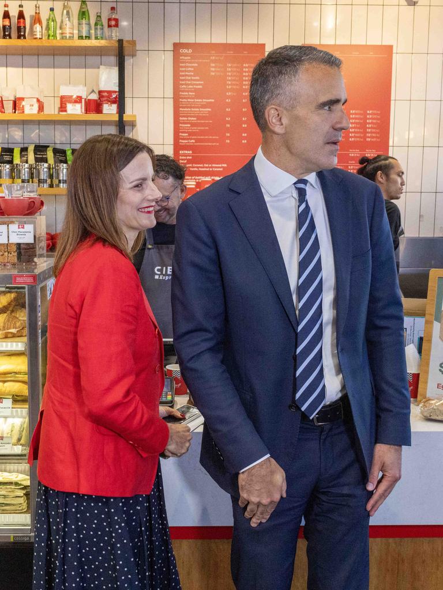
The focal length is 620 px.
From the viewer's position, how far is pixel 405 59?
477cm

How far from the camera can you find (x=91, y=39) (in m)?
4.54

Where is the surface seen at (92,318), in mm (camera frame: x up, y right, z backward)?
(-52, -279, -1333)

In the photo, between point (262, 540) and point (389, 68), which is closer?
point (262, 540)

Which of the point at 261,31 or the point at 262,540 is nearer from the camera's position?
the point at 262,540

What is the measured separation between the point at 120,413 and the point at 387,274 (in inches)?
28.8

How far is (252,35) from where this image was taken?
4707 mm

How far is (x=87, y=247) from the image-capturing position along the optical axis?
143 cm

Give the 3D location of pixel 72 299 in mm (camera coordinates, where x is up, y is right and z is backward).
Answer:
(-10, -332, -1377)

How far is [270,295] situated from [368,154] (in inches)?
148

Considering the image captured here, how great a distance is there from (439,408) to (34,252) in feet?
5.12

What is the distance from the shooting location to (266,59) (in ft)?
4.83

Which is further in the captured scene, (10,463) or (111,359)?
(10,463)

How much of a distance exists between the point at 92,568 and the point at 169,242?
1853 millimetres

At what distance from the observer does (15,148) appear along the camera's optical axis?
4.55 m

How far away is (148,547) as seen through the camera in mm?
1561

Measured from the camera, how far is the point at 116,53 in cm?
464

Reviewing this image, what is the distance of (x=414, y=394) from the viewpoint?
228 cm

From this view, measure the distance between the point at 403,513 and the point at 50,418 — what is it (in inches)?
48.3

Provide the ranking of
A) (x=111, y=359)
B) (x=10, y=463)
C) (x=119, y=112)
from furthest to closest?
(x=119, y=112)
(x=10, y=463)
(x=111, y=359)

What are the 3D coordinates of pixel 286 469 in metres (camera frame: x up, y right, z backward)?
(-0.41, 0.15, -1.45)

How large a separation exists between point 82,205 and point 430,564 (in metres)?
1.64

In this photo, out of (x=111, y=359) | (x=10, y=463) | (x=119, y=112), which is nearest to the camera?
(x=111, y=359)
